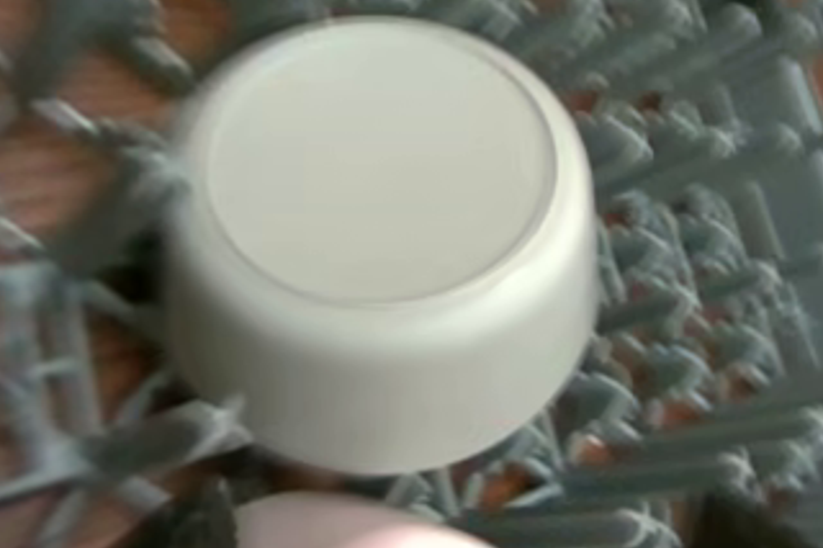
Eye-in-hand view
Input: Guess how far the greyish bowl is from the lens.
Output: ~6.9 in
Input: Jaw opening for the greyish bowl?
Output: ~3.7 in
